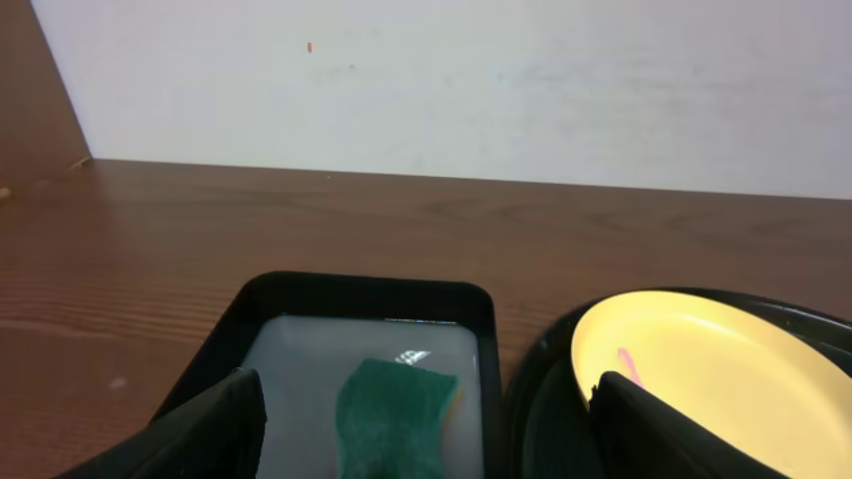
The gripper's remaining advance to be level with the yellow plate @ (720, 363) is 17.1cm.
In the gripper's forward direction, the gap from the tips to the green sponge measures 11.6cm.
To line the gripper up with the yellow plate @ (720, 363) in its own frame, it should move 21.4cm right and 14.8cm down.
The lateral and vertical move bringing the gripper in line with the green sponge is 1.8cm left and 12.2cm down.
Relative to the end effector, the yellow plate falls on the right.
